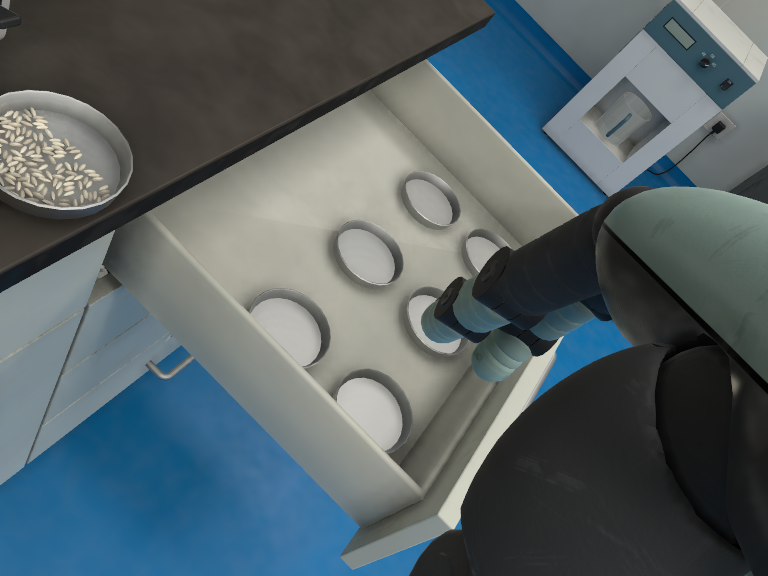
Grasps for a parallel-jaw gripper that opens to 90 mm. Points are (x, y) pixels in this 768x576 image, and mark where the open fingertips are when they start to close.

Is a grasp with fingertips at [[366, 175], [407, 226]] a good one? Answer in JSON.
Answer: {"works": false, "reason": "misses"}

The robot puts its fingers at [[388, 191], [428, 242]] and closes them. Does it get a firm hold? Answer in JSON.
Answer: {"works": false, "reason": "slips"}

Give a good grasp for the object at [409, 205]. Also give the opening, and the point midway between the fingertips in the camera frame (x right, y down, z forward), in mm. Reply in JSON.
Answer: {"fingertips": [[396, 187], [437, 237]], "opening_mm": 85, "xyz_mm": [43, -100, 857]}

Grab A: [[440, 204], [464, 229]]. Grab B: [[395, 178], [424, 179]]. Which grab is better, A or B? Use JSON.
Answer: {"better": "A", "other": "finger_hits_object"}

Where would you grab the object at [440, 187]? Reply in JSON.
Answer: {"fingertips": [[438, 202], [468, 224]]}

